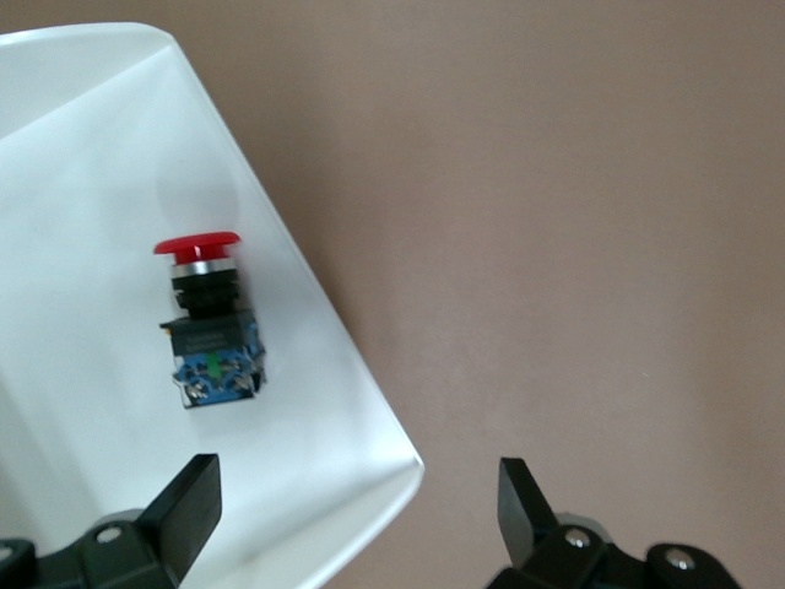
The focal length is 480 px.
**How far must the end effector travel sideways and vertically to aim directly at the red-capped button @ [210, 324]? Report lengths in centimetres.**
left 7.4 and up 4.0

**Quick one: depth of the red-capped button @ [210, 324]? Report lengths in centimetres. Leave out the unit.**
21.9

